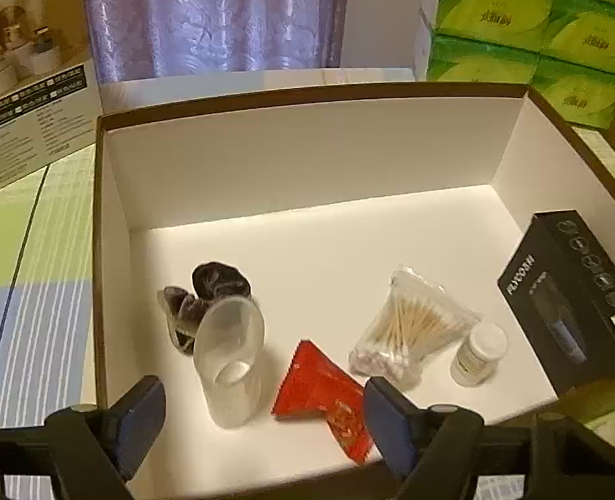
(1) Measure how far the brown-rimmed white box at (310, 155) and the black carton at (568, 300) are from each other. Use meters. Just the number.
Solution: 0.217
(2) Please verify whether the lens is less than 0.5 m from the black carton at (568, 300).
Solution: Yes.
(3) Depth comparison between the beige product box at (12, 69) and the small white bottle at (480, 353): which is farther?
Solution: beige product box
(4) What distance is point (33, 201) from the camera at? Use meters. Just the number.
Solution: 0.398
